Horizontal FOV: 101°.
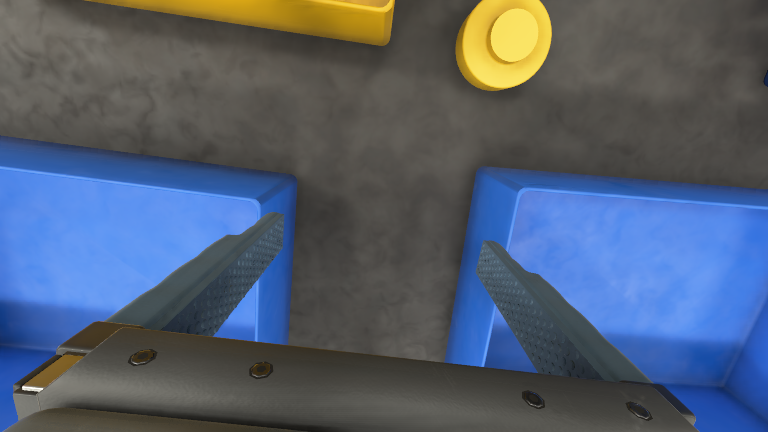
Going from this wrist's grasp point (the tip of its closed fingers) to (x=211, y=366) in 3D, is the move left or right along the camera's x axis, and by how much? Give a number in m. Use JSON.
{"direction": "left", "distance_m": 0.035}

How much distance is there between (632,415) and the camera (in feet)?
0.22

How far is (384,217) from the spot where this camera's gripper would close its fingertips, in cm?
24.2

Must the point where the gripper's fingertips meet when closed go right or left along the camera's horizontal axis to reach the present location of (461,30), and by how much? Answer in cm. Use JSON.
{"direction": "right", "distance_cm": 9.0}

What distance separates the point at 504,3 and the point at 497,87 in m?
0.08

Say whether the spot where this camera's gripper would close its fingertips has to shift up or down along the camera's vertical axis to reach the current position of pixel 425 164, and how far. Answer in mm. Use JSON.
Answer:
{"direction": "up", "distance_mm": 88}

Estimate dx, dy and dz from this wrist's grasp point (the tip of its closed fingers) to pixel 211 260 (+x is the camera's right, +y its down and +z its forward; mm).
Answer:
(-69, 0, -79)

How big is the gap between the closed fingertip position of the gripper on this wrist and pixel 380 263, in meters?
0.27

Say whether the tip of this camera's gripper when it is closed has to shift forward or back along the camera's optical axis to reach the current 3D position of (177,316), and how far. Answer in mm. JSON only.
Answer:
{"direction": "back", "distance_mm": 112}

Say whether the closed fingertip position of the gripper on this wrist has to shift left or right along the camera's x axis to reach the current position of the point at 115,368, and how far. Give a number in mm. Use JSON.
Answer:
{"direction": "left", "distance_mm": 51}

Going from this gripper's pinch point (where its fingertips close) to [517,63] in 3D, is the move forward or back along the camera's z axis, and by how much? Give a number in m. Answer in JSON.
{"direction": "forward", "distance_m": 0.148}

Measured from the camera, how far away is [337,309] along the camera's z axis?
0.49 meters

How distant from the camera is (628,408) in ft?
0.23

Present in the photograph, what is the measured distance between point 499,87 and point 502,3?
8.4 centimetres

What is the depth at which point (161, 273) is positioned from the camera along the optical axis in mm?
468

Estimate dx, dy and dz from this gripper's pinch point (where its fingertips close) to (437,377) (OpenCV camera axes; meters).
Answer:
(0.013, 0.018, -0.137)

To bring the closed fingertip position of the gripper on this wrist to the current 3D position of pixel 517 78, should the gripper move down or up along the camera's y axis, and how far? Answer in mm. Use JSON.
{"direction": "up", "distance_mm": 176}

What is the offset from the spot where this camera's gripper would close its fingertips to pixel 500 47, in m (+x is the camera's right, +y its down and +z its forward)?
(0.125, -0.198, 0.129)

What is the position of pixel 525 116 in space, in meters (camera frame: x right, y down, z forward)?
(0.184, -0.129, 0.410)

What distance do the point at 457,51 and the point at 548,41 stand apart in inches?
3.90
